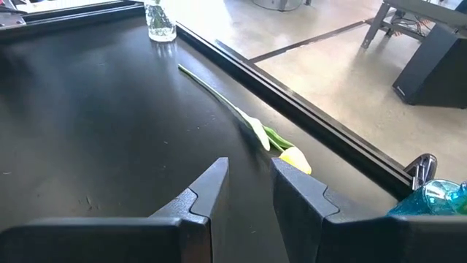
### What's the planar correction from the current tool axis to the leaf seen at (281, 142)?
right by 6.1 centimetres, down by 8.5 centimetres

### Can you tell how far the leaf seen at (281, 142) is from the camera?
35.0 centimetres

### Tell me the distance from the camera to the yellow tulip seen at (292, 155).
31.3 centimetres

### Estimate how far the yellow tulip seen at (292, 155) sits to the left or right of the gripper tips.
right by 6.9 centimetres

